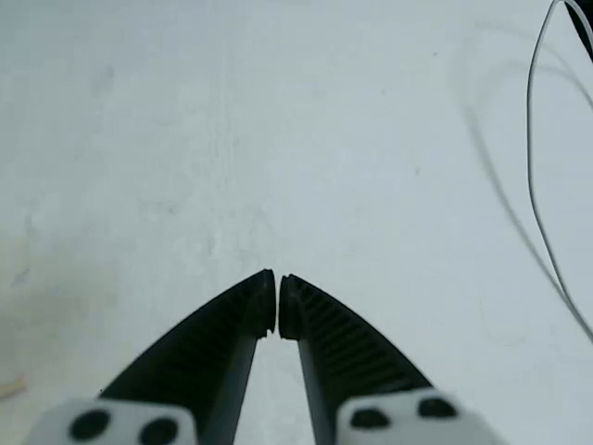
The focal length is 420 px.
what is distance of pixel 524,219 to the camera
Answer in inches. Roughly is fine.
The depth is 13 in.
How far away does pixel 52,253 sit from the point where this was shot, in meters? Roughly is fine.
0.26 m, roughly.
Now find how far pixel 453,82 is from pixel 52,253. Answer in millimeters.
Looks like 332 mm.
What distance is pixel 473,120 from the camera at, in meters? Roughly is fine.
Its depth is about 0.35 m.
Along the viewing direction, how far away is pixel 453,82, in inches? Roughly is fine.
About 14 in from the camera.
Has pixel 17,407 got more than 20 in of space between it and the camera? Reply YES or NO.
NO
